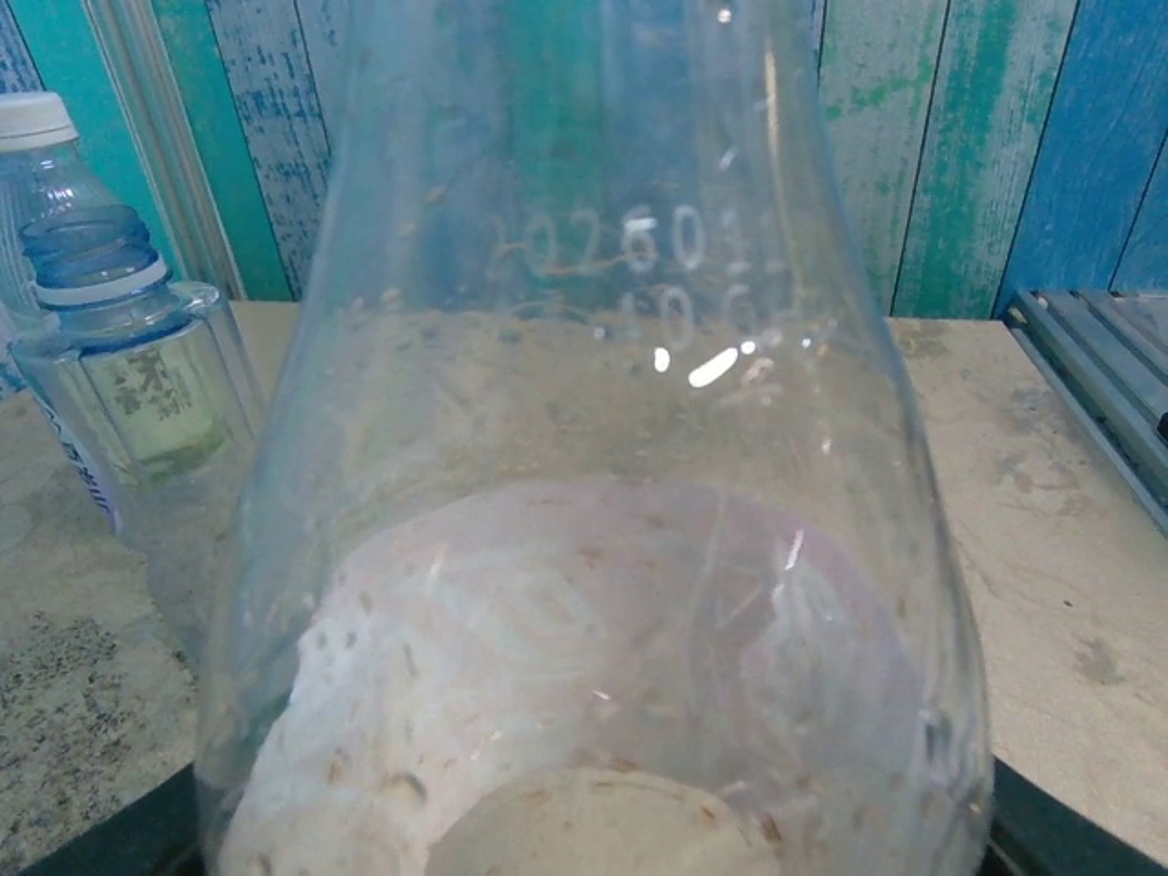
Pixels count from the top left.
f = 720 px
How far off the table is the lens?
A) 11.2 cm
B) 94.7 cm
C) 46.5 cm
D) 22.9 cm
D)
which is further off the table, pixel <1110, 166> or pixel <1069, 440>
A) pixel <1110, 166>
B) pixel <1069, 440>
A)
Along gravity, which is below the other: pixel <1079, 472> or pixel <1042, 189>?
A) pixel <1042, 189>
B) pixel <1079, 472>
B)
